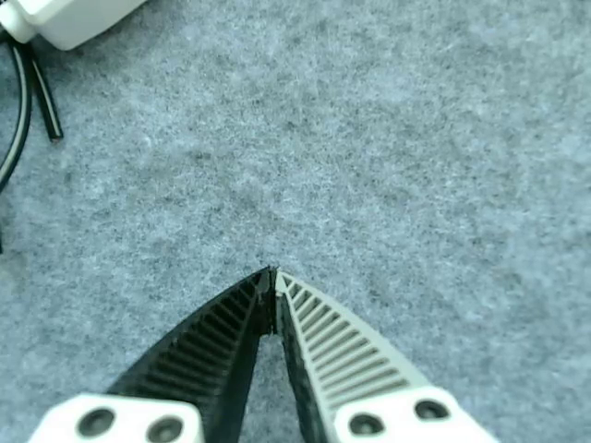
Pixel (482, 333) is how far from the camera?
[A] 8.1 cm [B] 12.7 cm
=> [B]
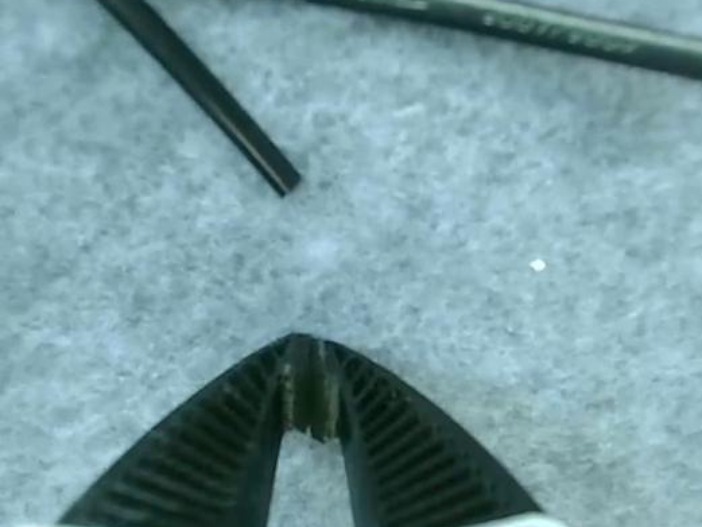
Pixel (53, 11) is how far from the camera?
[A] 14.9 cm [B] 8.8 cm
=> [B]
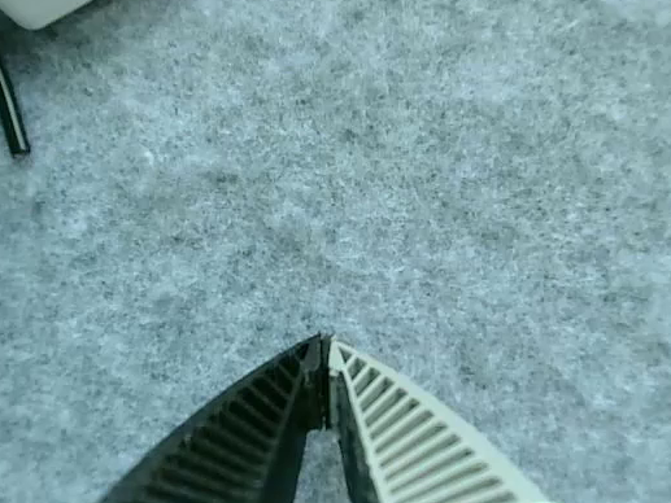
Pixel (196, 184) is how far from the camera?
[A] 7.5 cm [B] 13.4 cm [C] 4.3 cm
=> [B]
